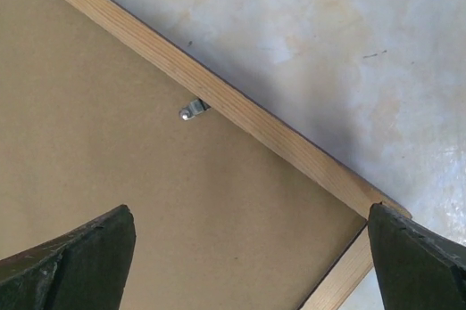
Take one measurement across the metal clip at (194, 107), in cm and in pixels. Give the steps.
True span ~ 1.7 cm
Opposite edges: (179, 116), (205, 102)
Span in the image = sqrt((205 - 179)**2 + (116 - 102)**2) = 30 px
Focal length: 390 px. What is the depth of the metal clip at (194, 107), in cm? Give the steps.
Depth = focal length * true span / span in the image = 390 * 1.7 / 30 = 22.1 cm
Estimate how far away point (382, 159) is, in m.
0.21
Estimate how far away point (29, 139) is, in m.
0.25
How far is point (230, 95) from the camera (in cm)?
20.6
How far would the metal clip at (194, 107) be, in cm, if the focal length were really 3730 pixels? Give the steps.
Depth = focal length * true span / span in the image = 3730 * 1.7 / 30 = 211.4 cm
